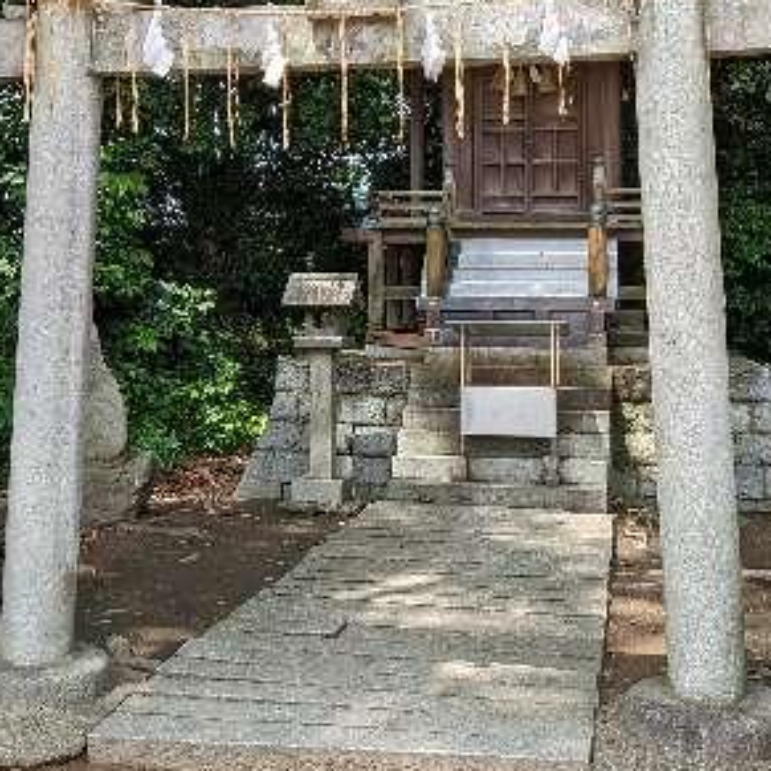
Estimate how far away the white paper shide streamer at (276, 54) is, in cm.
440.6
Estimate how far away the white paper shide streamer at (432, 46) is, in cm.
428.5
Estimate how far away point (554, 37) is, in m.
4.188
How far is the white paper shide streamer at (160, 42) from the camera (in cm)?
446.5
